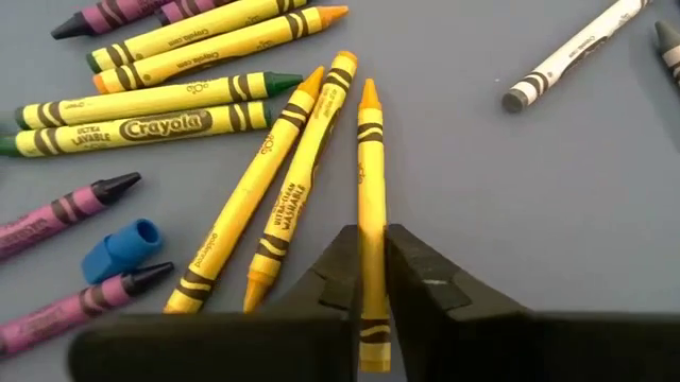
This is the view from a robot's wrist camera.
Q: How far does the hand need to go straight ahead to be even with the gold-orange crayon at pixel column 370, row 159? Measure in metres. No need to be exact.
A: 0.01
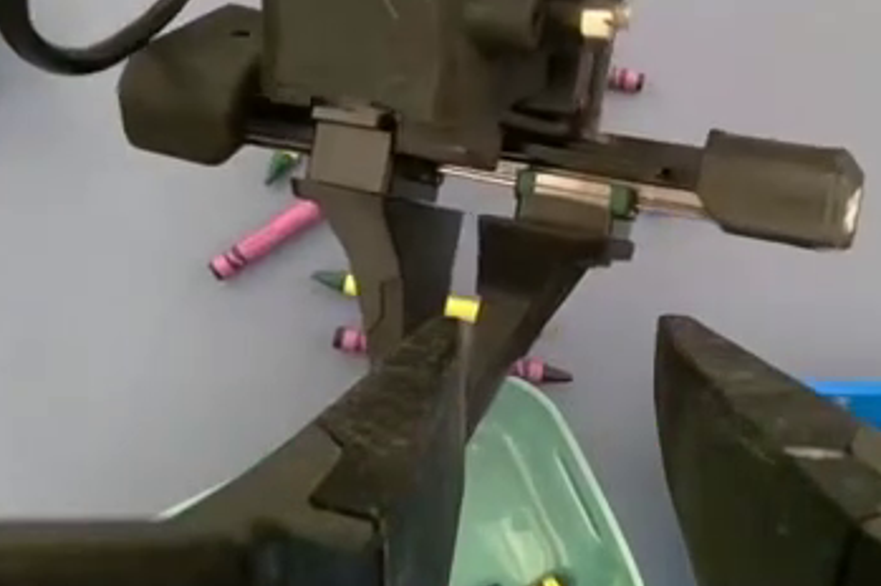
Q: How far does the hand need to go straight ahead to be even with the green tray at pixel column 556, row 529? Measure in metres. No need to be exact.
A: 0.15
